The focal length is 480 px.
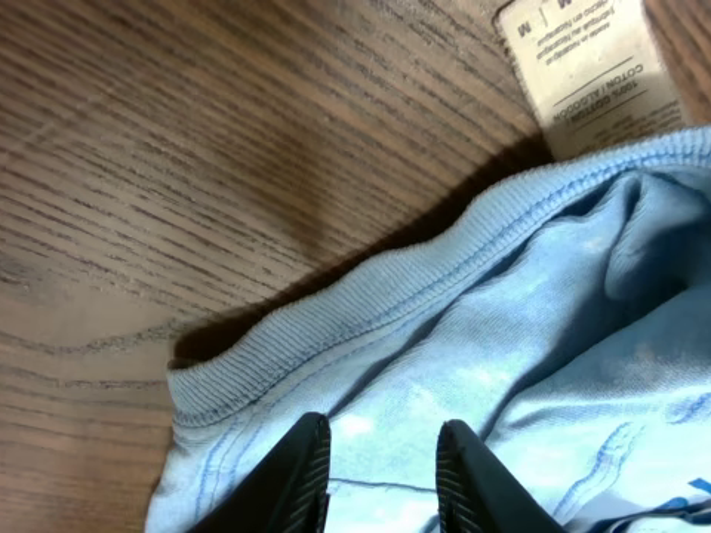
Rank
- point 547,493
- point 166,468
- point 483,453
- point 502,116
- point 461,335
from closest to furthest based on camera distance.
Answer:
point 483,453
point 502,116
point 461,335
point 166,468
point 547,493

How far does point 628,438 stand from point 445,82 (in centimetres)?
14.3

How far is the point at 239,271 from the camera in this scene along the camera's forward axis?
113 mm

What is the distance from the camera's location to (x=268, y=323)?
0.394 feet

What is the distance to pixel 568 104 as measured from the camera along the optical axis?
99mm

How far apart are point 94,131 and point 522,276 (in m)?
0.10

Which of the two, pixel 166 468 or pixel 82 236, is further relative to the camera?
pixel 166 468

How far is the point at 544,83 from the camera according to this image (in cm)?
9.6

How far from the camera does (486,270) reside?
113 mm

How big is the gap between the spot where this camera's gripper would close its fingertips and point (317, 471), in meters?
0.01

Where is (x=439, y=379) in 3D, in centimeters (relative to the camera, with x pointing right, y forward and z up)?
(2.3, 13.2, -3.1)

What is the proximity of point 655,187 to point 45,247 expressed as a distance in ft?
0.43

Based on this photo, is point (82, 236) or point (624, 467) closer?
point (82, 236)

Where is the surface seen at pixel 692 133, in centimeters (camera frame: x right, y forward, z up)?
(6.2, 8.4, 2.4)

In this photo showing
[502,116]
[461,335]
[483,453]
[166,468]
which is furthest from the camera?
[166,468]

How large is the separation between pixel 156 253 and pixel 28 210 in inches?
0.98

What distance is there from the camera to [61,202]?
100mm

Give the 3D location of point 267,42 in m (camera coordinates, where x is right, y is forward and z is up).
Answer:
(-0.016, 0.088, 0.041)

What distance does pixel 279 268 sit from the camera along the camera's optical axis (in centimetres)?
11.4

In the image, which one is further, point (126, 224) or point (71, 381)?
point (71, 381)

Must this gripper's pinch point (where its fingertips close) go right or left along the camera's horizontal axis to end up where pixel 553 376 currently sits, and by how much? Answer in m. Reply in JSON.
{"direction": "right", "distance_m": 0.048}

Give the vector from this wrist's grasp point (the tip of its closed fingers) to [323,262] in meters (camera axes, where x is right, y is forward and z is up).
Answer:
(-0.013, 0.019, 0.035)

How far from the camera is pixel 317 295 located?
117mm

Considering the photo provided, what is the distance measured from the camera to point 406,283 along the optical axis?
11.4 cm

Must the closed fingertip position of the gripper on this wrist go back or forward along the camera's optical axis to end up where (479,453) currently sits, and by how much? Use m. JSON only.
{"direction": "back", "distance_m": 0.021}

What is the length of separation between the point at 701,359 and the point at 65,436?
0.520ft

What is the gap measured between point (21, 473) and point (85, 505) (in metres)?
0.02
